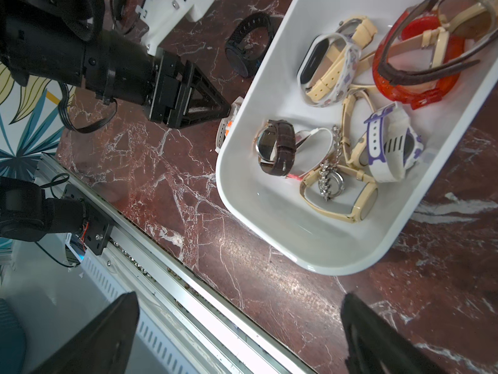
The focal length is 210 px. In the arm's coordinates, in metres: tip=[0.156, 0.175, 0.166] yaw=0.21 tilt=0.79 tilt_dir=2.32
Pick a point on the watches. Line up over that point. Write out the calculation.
Watches: pixel (317, 65)
Where the gripper would land: (302, 260)
Gap right in the image ≈ 0.031 m
Gap up in the image ≈ 0.195 m
Image right, in the arm's axes = (cos(yaw), sin(yaw)) = (cos(0.21), sin(0.21)) = (0.978, 0.208)
Image up, in the arm's axes = (-sin(yaw), cos(yaw)) = (-0.208, 0.978)
Move = gap right × image right + gap up × image up = 0.031 × (0.978, 0.208) + 0.195 × (-0.208, 0.978) = (-0.010, 0.197) m
Goal = tip + move = (0.156, 0.175) + (-0.010, 0.197) = (0.146, 0.372) m
Distance to move = √((-0.010)² + 0.197²) = 0.197 m
Already lined up (within 0.02 m)? 0.197 ≥ 0.02, so no
